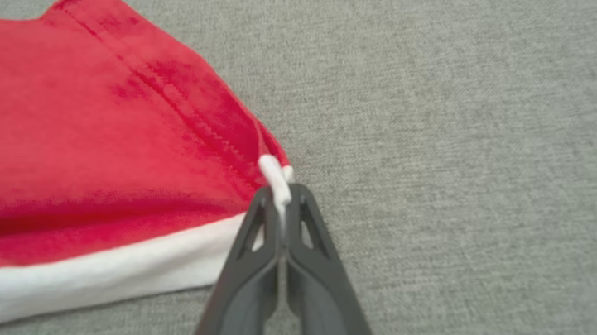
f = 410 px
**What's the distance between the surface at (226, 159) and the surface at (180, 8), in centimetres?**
10.1

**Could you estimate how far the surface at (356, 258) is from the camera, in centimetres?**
10.9

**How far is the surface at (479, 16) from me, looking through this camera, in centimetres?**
16.3

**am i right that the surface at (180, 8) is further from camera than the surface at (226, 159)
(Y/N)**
Y

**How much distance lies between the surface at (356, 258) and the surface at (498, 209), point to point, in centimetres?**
4.1

